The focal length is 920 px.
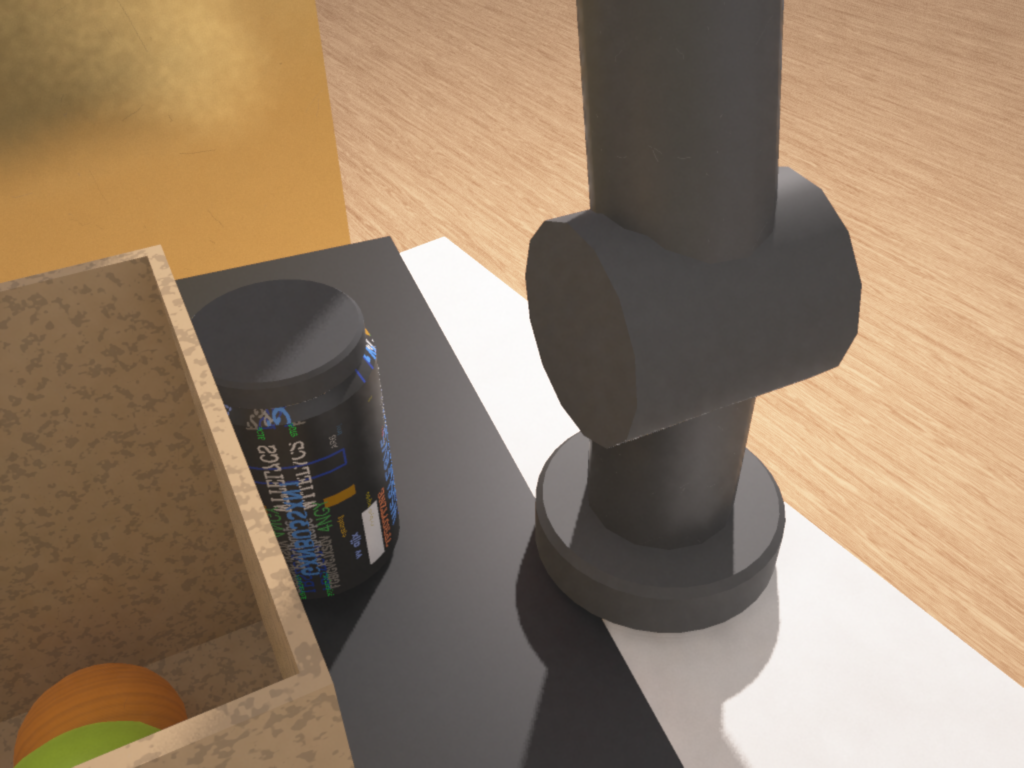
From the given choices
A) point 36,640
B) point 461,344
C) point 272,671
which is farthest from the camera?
point 461,344

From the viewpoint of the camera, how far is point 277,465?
0.410m

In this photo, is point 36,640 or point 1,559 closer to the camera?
point 1,559

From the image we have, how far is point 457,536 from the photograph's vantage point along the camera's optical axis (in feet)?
1.677

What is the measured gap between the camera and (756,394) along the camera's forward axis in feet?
1.291

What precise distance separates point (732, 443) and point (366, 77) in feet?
9.905

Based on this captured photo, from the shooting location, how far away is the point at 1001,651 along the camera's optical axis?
140.0 cm

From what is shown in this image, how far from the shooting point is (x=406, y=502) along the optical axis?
1.743 feet

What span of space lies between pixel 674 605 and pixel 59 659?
28.7 centimetres

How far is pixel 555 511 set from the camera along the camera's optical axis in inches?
18.80

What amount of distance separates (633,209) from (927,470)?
5.045ft

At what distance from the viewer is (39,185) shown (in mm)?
760

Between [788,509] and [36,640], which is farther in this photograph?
[788,509]

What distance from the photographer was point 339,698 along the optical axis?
17.15 inches

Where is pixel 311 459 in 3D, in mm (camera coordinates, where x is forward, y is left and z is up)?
(413, 90, -34)

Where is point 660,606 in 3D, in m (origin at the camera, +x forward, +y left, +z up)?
(0.443, -0.072, -0.107)

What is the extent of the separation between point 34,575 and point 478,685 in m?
0.203

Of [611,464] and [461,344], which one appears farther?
[461,344]

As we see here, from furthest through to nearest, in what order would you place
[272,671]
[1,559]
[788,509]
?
[788,509] > [272,671] > [1,559]

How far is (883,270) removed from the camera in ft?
7.241

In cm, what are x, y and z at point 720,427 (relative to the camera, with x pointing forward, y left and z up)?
(40.8, -9.3, -1.9)

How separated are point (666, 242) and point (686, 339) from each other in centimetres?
3.9

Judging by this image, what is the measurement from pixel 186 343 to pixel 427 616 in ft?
0.766
